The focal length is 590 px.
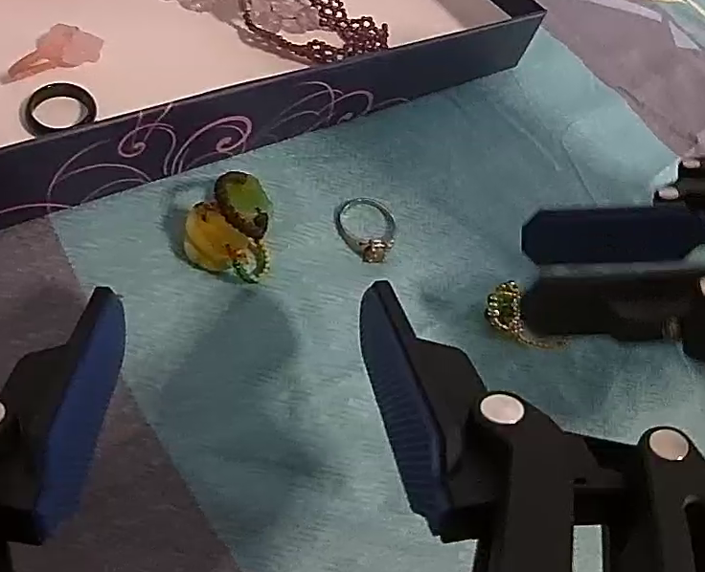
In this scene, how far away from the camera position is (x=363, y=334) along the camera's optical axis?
130 millimetres

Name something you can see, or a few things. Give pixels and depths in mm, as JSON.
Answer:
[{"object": "amber-green charm", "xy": [228, 228], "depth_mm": 148}]

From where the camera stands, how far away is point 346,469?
0.445 feet

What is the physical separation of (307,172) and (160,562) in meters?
0.119

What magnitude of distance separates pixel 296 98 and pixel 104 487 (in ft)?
0.380

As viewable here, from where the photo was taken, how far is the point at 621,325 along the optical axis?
0.446ft

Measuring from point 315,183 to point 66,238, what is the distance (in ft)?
0.247

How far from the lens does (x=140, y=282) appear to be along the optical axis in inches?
5.58

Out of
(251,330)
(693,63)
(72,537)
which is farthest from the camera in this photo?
(693,63)

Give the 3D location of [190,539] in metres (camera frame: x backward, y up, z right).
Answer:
(-0.116, -0.057, -0.032)

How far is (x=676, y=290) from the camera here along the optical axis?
0.132m

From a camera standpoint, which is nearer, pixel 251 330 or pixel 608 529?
pixel 608 529

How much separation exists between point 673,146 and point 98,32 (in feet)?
0.860

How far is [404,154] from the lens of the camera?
19.5 cm

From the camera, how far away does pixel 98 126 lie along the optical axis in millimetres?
123

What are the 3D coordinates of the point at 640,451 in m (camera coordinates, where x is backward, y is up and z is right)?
(-0.079, -0.027, 0.043)

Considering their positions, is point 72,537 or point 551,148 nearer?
point 72,537

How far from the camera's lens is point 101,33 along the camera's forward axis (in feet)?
0.580
